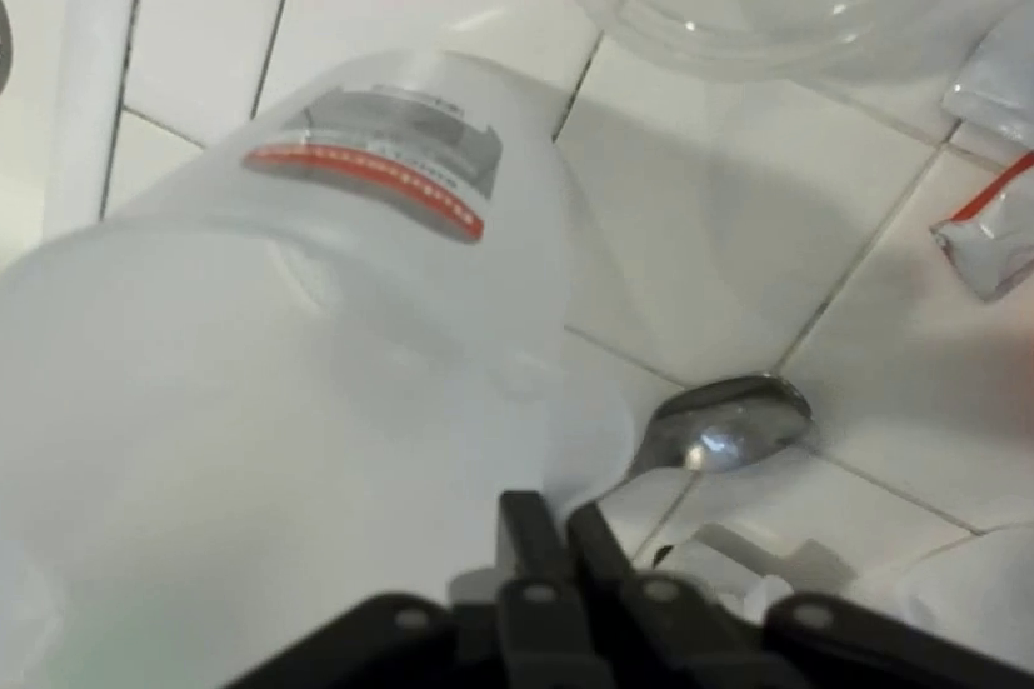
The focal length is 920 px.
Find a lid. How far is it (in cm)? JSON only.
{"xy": [730, 39], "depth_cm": 29.2}
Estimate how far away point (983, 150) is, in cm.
28.3
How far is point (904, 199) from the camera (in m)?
0.30
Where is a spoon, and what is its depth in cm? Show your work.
Pixel: (742, 417)
Opposite edges: (703, 386), (724, 471)
Apparent size = √((724 - 703)² + (471 - 386)²) = 88 px
True size ≈ 3.4 cm
Depth = focal length × true size / apparent size = 920 × 3.4 / 88 = 35.5 cm
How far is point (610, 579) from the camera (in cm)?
13.4
